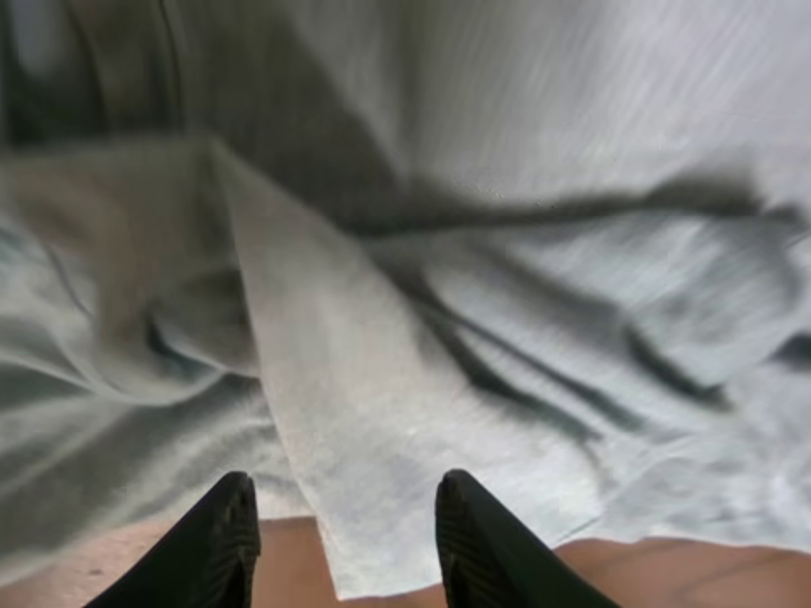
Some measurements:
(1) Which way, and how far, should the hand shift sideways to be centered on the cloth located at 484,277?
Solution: Right by 4 cm.
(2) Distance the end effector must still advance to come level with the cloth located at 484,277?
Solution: 6 cm.
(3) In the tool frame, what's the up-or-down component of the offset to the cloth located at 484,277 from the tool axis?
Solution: Up by 2 cm.
